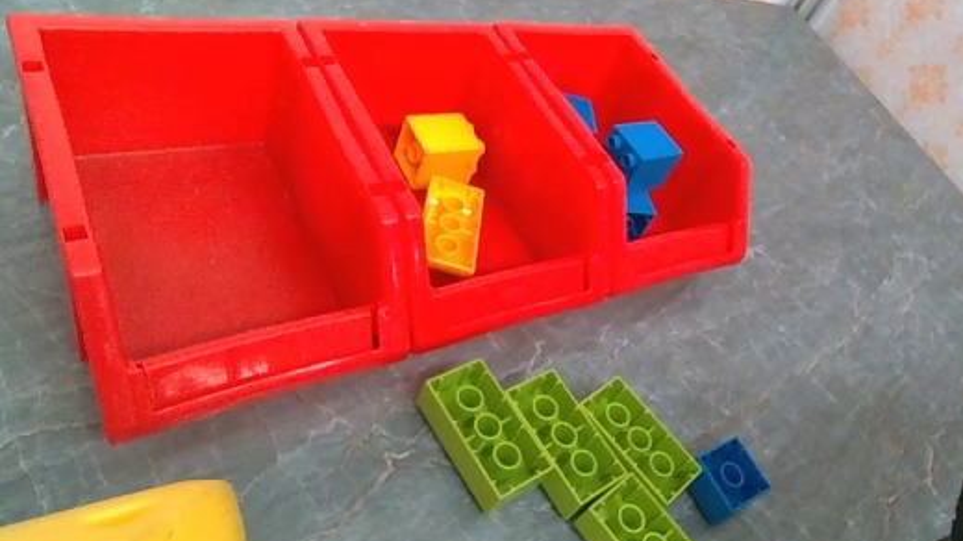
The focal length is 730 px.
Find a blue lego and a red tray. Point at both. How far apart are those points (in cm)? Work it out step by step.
Blue lego: pixel (730, 482), depth ≈ 37.4 cm
Red tray: pixel (236, 210), depth ≈ 37.6 cm
Difference across the image ≈ 29.2 cm
Depth difference = 37.6 - 37.4 = 0.2 cm
Straight-line distance = sqrt(difference across the image^2 + depth difference^2) = sqrt(29.2^2 + 0.2^2) = 29.2 cm
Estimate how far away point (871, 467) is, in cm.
44.3
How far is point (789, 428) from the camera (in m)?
0.437
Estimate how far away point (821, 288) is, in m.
0.544
